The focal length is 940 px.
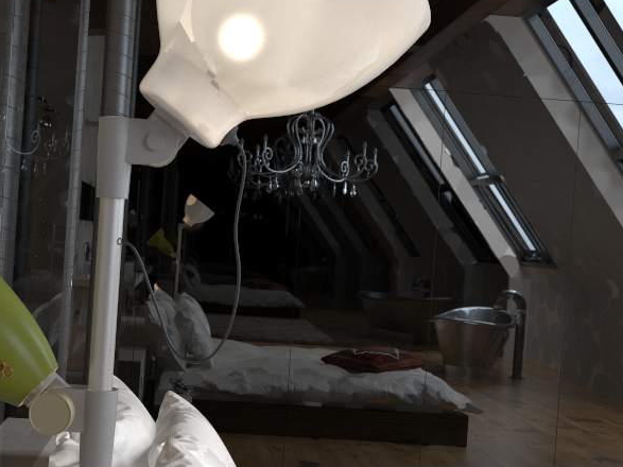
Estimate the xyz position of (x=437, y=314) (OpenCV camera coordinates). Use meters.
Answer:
(0.60, 0.39, 4.58)

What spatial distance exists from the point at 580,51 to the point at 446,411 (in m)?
1.85

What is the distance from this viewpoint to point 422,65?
15.0 feet

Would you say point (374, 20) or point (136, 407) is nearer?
point (374, 20)

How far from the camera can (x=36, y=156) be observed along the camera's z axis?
2522 mm

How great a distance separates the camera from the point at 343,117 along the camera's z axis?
14.9ft

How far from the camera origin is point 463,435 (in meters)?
4.60

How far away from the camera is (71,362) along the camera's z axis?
4.36 m

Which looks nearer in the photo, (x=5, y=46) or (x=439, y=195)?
(x=5, y=46)

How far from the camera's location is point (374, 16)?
0.81m

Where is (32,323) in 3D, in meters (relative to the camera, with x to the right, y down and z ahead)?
(-0.26, 0.08, 0.86)

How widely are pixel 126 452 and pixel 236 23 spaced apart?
161cm

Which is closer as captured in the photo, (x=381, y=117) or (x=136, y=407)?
(x=136, y=407)

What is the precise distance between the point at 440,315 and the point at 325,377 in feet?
2.07

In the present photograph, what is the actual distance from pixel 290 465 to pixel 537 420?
1220 mm

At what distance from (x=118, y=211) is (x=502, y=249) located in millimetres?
3923

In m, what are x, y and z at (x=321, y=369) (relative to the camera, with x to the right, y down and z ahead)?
(0.04, 0.65, 4.51)

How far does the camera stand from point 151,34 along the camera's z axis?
4.41m

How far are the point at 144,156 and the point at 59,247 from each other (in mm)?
2347

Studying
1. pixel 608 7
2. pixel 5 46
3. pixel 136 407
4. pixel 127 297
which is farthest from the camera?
pixel 608 7

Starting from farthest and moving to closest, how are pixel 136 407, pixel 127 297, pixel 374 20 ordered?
pixel 127 297, pixel 136 407, pixel 374 20

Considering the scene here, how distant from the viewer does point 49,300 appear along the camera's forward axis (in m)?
2.93

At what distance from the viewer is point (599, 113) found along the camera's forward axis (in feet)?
15.4
